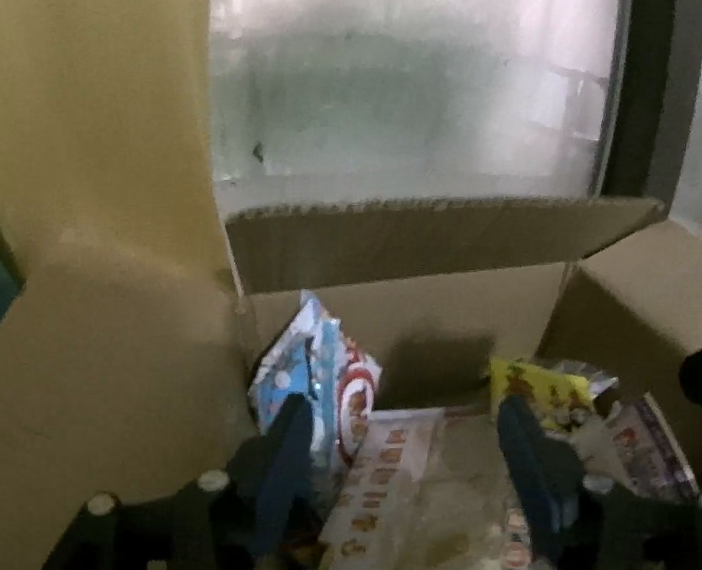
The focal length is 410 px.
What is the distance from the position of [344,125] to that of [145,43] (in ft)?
0.54

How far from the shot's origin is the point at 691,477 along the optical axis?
15.6cm

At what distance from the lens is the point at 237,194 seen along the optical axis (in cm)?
28.7

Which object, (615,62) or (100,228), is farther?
(615,62)

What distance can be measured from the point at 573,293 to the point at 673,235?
0.11 meters

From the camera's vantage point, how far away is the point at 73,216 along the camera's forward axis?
0.17 meters

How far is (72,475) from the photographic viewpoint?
0.10m

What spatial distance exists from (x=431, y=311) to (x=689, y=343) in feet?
0.63

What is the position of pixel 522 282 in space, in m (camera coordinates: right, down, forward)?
(0.136, -0.003, 0.303)

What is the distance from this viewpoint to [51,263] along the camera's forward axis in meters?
0.16

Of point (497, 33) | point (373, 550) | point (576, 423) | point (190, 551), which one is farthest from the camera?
point (497, 33)

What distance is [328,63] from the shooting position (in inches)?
9.86

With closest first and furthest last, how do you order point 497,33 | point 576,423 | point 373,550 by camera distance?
point 373,550
point 576,423
point 497,33

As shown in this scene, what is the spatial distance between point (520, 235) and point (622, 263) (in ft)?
0.44

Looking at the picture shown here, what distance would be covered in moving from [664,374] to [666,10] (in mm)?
306

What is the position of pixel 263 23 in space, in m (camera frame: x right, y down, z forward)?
(-0.062, -0.172, 0.224)

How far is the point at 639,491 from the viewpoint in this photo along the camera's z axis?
176 mm

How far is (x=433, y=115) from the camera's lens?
0.941 feet

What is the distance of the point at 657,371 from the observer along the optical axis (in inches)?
8.64

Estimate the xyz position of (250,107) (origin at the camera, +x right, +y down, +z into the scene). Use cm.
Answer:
(-7.1, -12.1, 25.5)

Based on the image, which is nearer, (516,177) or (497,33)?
(497,33)

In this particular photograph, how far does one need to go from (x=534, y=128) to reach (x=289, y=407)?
0.32 meters

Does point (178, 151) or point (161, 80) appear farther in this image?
point (178, 151)
